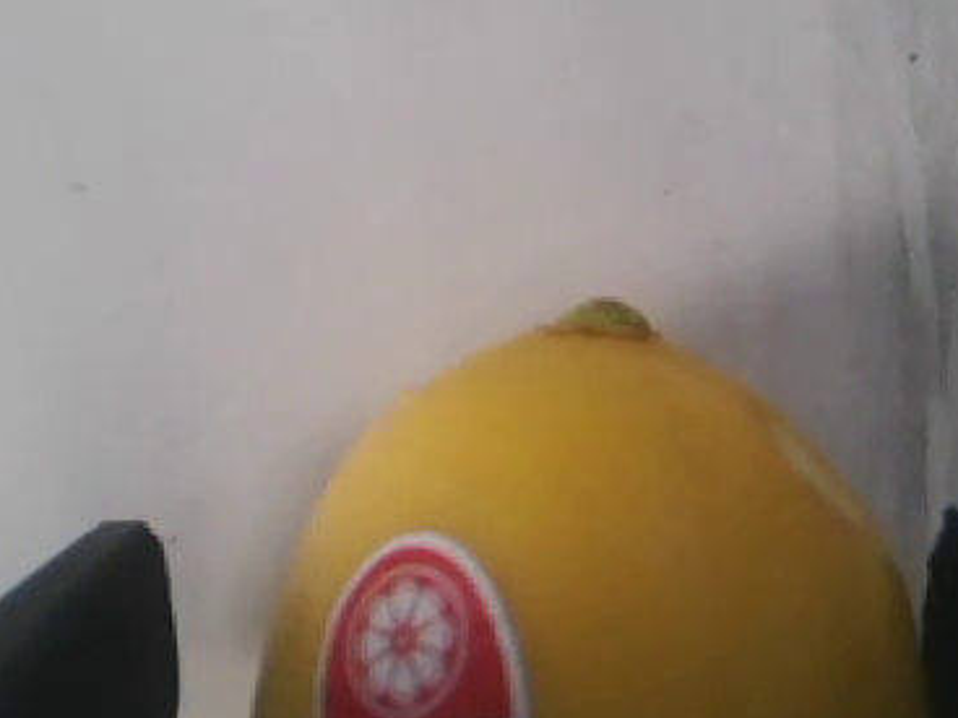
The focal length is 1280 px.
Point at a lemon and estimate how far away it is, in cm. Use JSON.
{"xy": [587, 693], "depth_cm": 8.9}
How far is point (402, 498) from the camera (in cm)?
9.8
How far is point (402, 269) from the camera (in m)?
0.14
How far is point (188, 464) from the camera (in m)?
0.14
